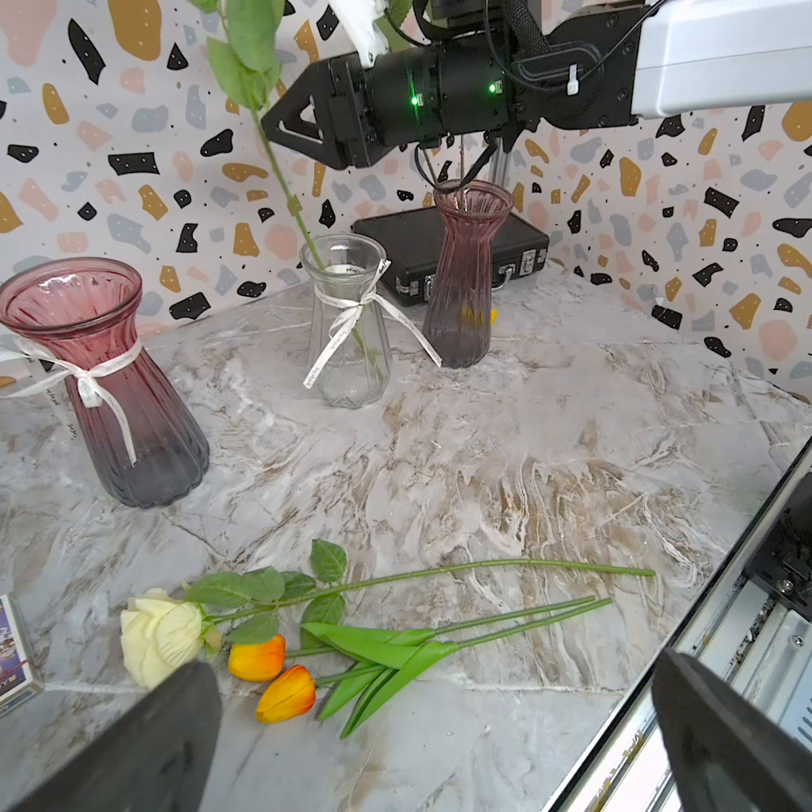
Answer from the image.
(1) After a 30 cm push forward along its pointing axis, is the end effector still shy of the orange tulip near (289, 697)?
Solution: no
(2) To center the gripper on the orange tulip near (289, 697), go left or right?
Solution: I'm going with left.
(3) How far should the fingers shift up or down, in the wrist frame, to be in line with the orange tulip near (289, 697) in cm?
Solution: About 24.3 cm down.
